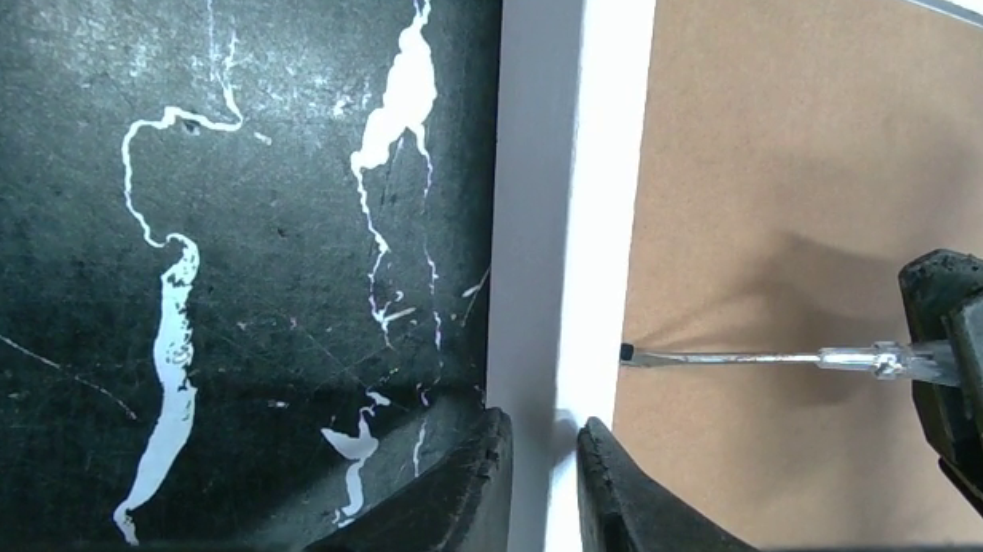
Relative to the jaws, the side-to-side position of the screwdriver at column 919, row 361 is 4 inches to the right.
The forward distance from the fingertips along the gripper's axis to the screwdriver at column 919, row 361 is 1 inch.
